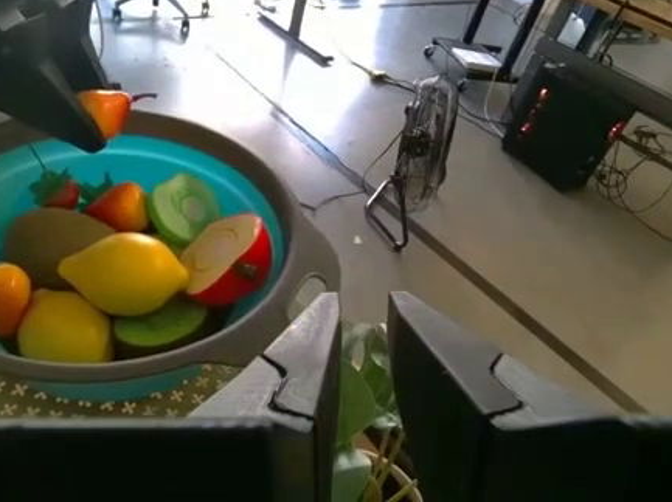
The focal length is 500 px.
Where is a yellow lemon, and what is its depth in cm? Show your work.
Position in the image: (135, 273)
Endpoints: (84, 297), (169, 252)
Size in pixels = sqrt((169 - 84)**2 + (297 - 252)**2) = 96 px
Real size ~ 4.7 cm
Distance from the camera = focal length * real size / size in pixels = 500 * 4.7 / 96 = 24.5 cm
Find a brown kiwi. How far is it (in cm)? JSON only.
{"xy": [51, 239], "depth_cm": 27.3}
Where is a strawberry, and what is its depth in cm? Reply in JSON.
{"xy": [58, 189], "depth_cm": 30.3}
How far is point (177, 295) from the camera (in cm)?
27.0
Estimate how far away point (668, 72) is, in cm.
317.4
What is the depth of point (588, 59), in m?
2.651
